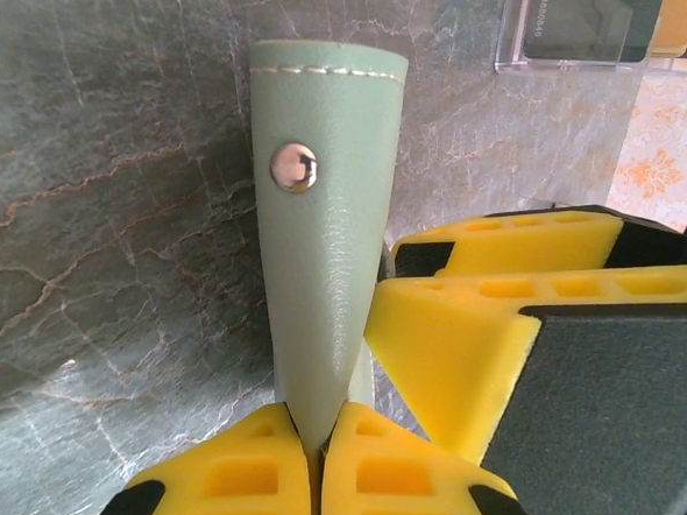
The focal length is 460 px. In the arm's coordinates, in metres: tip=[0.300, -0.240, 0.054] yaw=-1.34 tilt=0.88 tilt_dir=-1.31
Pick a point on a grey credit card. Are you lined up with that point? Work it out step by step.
Grey credit card: pixel (579, 21)
Going straight down, the gripper lands at: (189, 354)
Gap right in the picture: about 0.195 m
Gap up in the picture: about 0.081 m
Picture right, in the arm's axes = (cos(yaw), sin(yaw)) = (cos(-1.34), sin(-1.34)) = (0.229, -0.973)
Picture up, in the arm's axes = (-sin(yaw), cos(yaw)) = (0.973, 0.229)
Move = gap right * picture right + gap up * picture up = 0.195 * (0.229, -0.973) + 0.081 * (0.973, 0.229) = (0.123, -0.171) m
Target = tip + move = (0.300, -0.240) + (0.123, -0.171) = (0.423, -0.411) m
Length of the move = sqrt(0.123^2 + (-0.171)^2) = 0.211 m
Lined up (within 0.02 m)? 0.211 >= 0.02, so no
